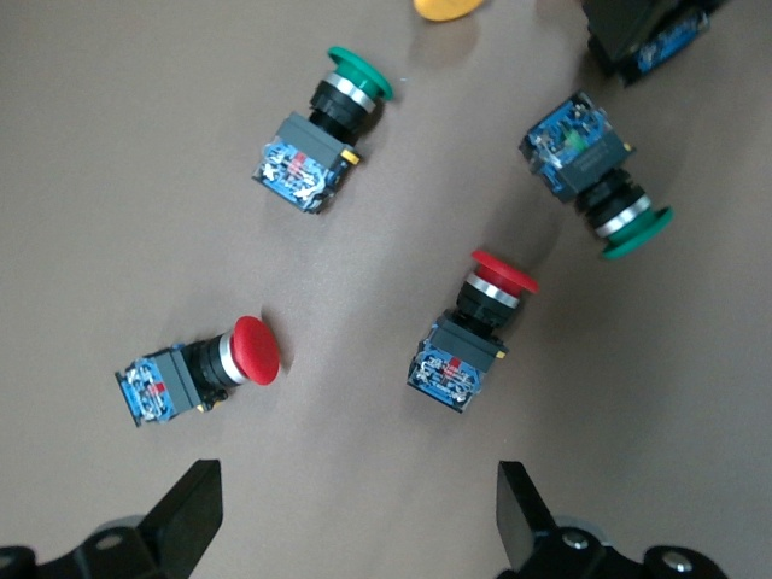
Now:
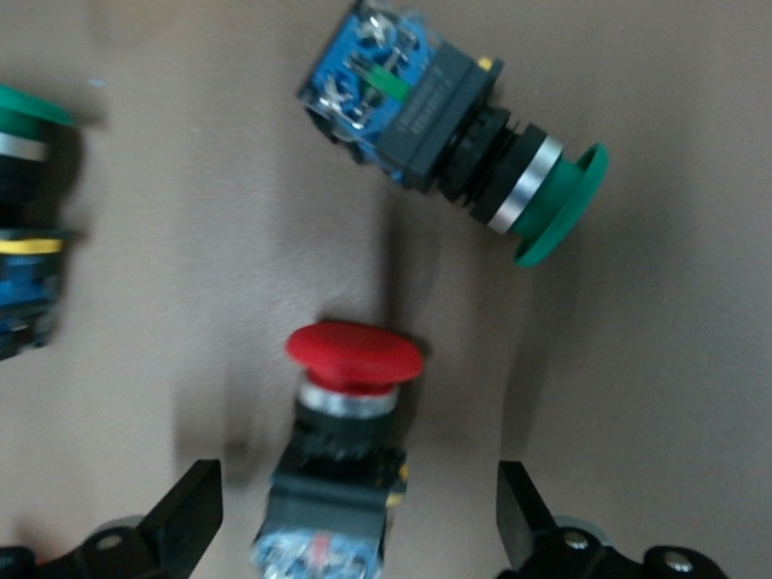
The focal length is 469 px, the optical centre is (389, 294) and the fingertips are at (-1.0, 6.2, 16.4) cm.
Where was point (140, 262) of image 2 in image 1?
[389, 184]
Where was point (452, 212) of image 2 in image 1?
[573, 218]
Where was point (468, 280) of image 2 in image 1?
[569, 257]
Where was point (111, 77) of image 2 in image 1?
[412, 79]
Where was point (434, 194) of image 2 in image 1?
[569, 204]
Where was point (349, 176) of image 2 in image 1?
[523, 178]
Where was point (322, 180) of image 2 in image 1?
[504, 174]
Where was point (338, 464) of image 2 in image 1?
[480, 324]
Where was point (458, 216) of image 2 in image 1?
[577, 220]
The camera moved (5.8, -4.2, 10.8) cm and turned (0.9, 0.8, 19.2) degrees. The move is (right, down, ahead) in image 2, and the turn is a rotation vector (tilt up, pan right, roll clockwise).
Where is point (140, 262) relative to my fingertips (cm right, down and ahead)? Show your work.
Match in image 1: (389, 184)
Lens distortion: small
With the camera's turn undone = (389, 184) rotated by (-0.9, -0.8, -19.2) degrees = (348, 199)
Shift in x = 348 − 140 = 208 px
Pixels from centre = 348 − 389 = -41 px
Depth = (focal length × move right − pixels from centre × move ahead) ÷ shift = (469 × 5.8 − (-41) × 10.8) ÷ 208 = (2720.2 − (-442.8)) ÷ 208 = 3163 ÷ 208 = 15.2 cm
Right of the camera = (x − centre x) × depth ÷ focal length = (140 − 389) × 15.2 ÷ 469 = -8.1 cm
Down from the camera = (y − centre y) × depth ÷ focal length = (262 − 294) × 15.2 ÷ 469 = -1.0 cm
From the fingertips = (right, down, depth) − fingertips = (-8.1, -1.0, 15.2) − (-1.0, 6.2, 16.4) = (-7.1, -7.2, -1.2) cm
Would closing now pinch that exact spot? no
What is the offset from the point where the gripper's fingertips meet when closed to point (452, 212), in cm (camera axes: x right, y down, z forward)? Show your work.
Match in image 1: (573, 218)
Lens distortion: small
With the camera's turn undone = (573, 218) rotated by (-0.9, -0.8, -19.2) degrees = (531, 171)
Shift in x = 531 − 452 = 79 px
Pixels from centre = 531 − 389 = 142 px
Depth = (focal length × move right − pixels from centre × move ahead) ÷ shift = (469 × 5.8 − 142 × 10.8) ÷ 79 = (2720.2 − 1533.6) ÷ 79 = 1186.6 ÷ 79 = 15.0 cm
Right of the camera = (x − centre x) × depth ÷ focal length = (452 − 389) × 15.0 ÷ 469 = 2.0 cm
Down from the camera = (y − centre y) × depth ÷ focal length = (212 − 294) × 15.0 ÷ 469 = -2.6 cm
From the fingertips = (right, down, depth) − fingertips = (2.0, -2.6, 15.0) − (-1.0, 6.2, 16.4) = (3.0, -8.8, -1.4) cm
Would closing now pinch that exact spot? no
